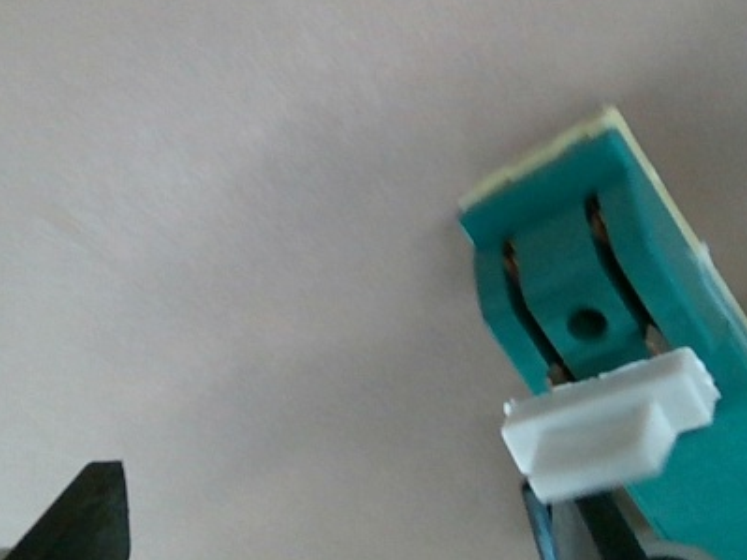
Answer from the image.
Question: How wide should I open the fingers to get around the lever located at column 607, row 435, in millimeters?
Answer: ~22 mm

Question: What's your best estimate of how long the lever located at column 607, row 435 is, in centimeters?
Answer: ~4.2 cm

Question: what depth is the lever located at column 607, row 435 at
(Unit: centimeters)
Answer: ~13.8 cm

